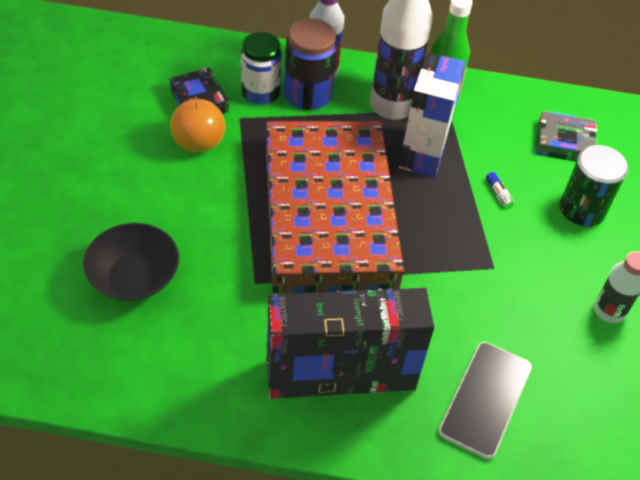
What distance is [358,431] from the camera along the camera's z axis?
3.841 ft

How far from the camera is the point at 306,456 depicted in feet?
3.76

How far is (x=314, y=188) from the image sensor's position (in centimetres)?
135.0

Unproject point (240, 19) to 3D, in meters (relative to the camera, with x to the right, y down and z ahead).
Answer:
(-0.269, -0.746, 3.099)

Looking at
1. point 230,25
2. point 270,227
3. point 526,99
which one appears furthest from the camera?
point 230,25

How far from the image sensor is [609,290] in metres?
1.26

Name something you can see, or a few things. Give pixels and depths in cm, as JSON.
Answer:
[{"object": "jar", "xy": [310, 64], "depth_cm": 143.4}]

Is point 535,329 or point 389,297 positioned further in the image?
point 535,329

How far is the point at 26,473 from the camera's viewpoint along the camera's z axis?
2.08m

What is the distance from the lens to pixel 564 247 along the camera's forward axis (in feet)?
4.51

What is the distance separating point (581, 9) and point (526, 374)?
234.5 cm

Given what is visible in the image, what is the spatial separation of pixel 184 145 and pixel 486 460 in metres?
0.65

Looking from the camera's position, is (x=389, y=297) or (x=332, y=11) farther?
(x=332, y=11)

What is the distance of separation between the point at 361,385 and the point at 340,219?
0.26 meters

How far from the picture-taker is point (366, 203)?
1.34m

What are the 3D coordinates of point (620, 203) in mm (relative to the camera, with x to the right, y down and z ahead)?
(472, -57, 1437)

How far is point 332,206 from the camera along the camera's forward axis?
4.369 ft

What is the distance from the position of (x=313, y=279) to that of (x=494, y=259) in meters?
0.28
